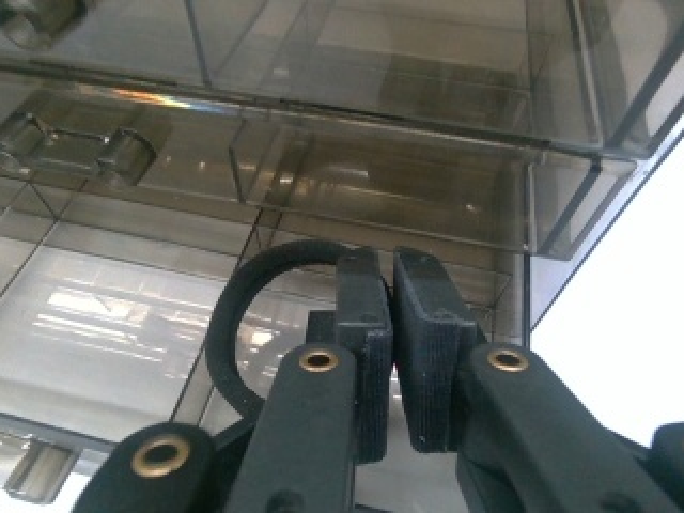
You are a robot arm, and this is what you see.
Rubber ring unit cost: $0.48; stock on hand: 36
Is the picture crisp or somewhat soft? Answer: The picture is somewhat soft, with little fine detail.
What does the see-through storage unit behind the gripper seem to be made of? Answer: It seems to be made of clear, tinted plastic.
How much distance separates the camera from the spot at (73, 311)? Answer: ~13.5 cm
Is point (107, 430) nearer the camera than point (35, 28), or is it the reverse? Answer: point (35, 28)
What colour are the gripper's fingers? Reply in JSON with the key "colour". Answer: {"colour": "black"}
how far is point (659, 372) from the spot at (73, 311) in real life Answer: ~16.8 cm
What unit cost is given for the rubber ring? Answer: The unit cost given for the rubber ring is $0.48.
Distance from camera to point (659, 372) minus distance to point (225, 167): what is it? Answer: ~2.7 cm
